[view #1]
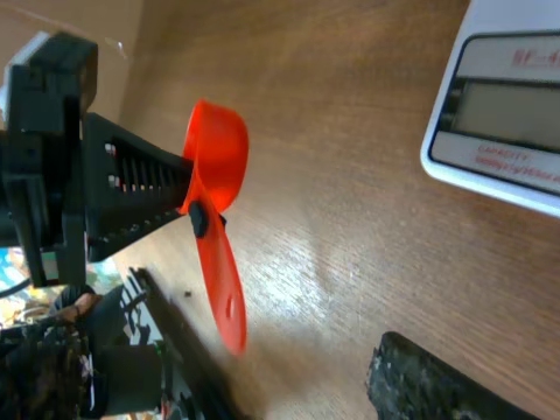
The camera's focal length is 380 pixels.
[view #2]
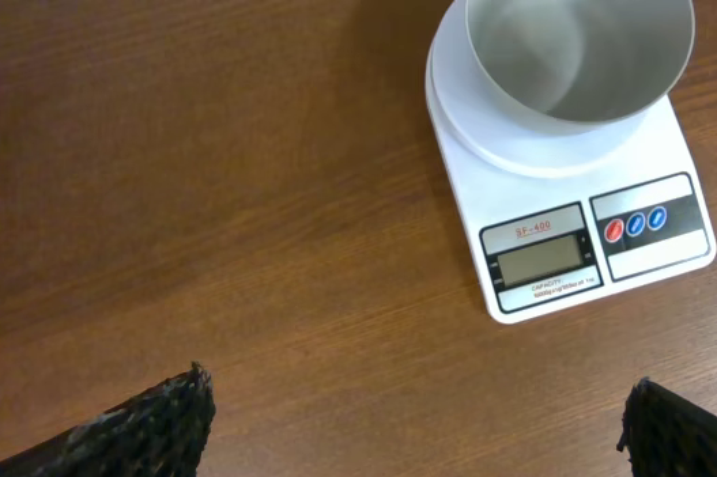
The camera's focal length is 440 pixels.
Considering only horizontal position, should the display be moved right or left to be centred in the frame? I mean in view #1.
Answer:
left
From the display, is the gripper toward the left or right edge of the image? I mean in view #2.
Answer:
left
